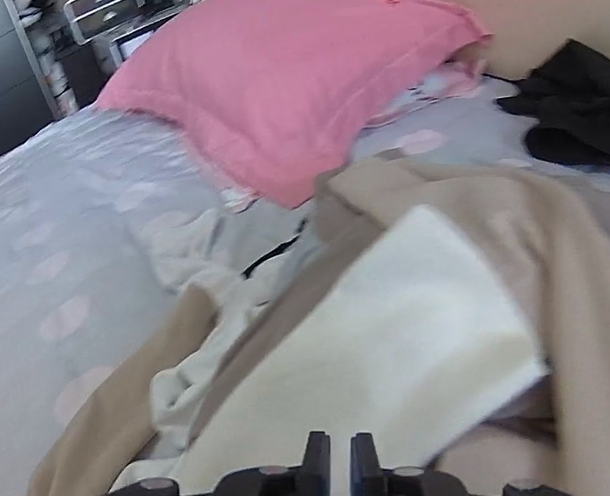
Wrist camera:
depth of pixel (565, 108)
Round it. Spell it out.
Fifty-nine centimetres

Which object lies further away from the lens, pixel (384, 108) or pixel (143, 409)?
Pixel (384, 108)

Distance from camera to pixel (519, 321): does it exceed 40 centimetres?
No

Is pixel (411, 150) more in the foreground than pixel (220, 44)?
Yes

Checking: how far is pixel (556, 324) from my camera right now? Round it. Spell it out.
Eighteen centimetres

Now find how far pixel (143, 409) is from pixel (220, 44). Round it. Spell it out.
Sixty-three centimetres

